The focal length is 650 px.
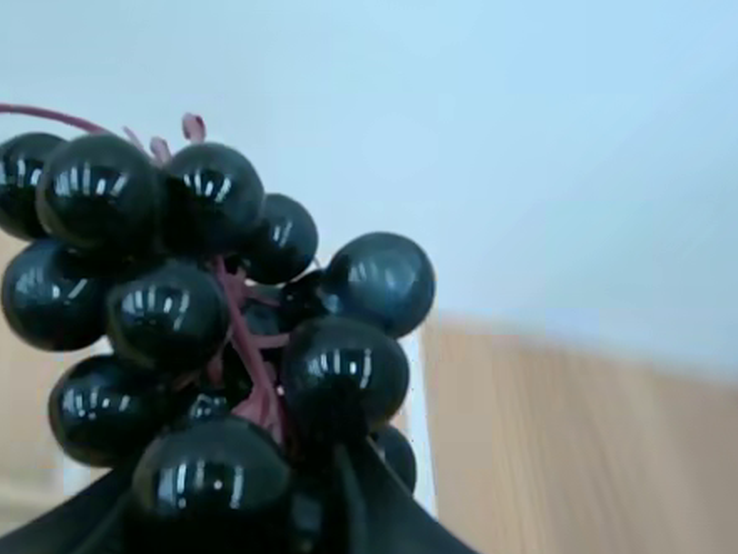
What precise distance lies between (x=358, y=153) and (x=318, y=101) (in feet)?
0.11

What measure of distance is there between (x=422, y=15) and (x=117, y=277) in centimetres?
18.7

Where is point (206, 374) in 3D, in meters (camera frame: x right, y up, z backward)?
(-0.032, -0.019, -0.125)

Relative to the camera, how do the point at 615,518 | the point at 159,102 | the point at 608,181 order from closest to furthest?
the point at 159,102
the point at 608,181
the point at 615,518

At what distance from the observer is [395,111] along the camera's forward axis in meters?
0.29

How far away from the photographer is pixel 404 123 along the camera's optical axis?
296 millimetres

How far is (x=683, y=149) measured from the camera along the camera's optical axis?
12.23 inches

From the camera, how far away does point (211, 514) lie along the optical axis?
8.6cm

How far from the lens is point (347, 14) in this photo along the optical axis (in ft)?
0.84

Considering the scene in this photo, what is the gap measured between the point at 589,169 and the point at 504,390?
0.450ft

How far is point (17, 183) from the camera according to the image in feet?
0.38

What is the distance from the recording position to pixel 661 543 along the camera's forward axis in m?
0.35

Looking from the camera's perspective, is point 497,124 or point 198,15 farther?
point 497,124

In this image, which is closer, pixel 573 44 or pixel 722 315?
pixel 573 44

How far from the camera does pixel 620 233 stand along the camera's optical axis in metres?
0.35

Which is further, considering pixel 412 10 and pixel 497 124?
pixel 497 124

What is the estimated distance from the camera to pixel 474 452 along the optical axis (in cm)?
34.8

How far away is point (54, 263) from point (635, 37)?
0.799 feet

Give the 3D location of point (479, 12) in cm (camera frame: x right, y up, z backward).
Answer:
(4.3, 10.4, -25.8)

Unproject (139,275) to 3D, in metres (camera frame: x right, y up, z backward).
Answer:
(-0.042, 0.000, -0.115)

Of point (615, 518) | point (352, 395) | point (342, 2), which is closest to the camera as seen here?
point (352, 395)

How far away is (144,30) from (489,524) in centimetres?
27.6

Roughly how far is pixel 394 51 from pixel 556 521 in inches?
9.64
